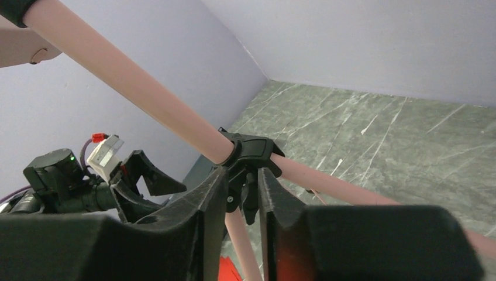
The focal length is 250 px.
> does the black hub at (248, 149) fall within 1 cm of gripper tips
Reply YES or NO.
NO
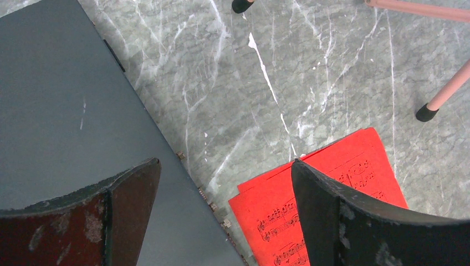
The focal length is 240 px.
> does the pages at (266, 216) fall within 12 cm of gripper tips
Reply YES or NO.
NO
